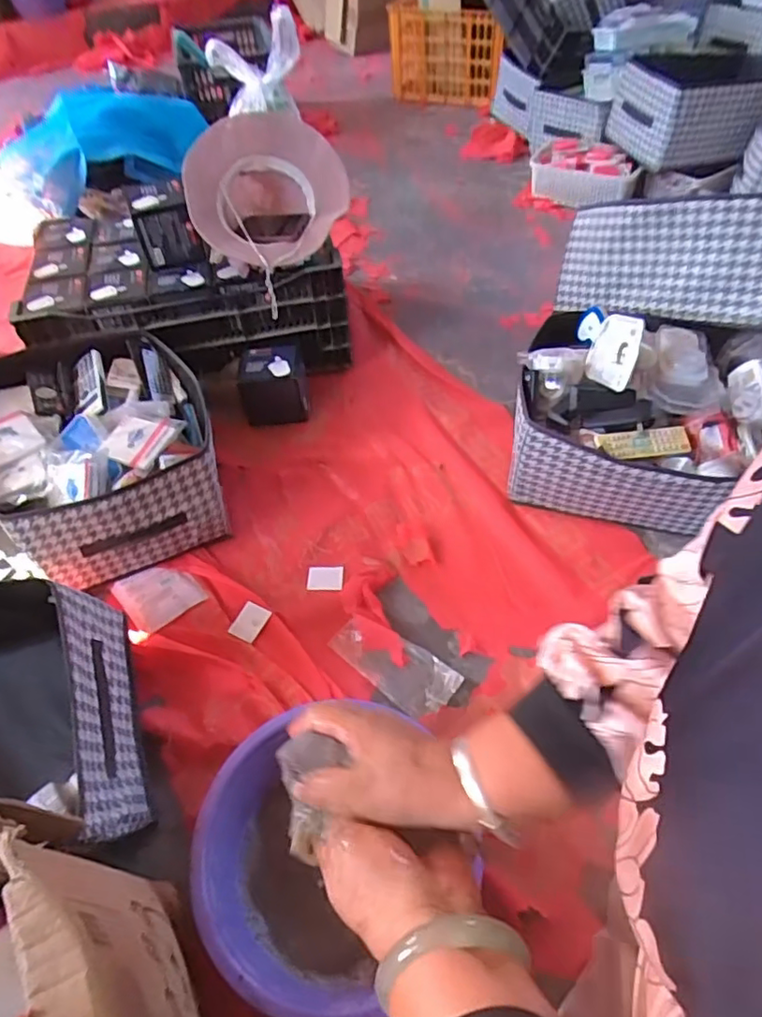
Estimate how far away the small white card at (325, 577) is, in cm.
95.0
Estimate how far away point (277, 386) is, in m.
1.129
